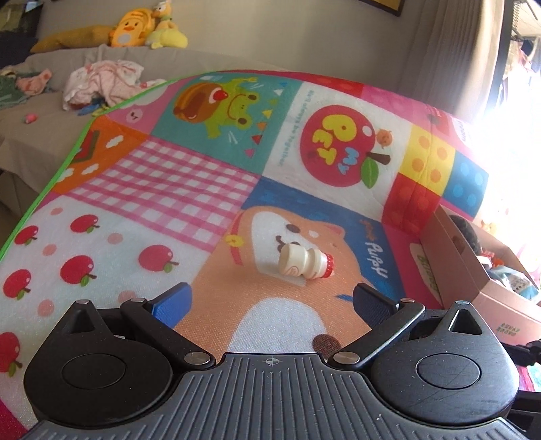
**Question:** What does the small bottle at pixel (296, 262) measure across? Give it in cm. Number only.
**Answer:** 2.3

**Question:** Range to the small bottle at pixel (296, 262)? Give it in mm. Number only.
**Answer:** 199

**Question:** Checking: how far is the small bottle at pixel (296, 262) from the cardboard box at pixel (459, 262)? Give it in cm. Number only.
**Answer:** 20.3

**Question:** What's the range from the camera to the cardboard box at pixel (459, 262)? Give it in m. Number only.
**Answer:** 0.232

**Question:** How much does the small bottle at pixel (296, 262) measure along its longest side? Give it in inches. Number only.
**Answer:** 1.8

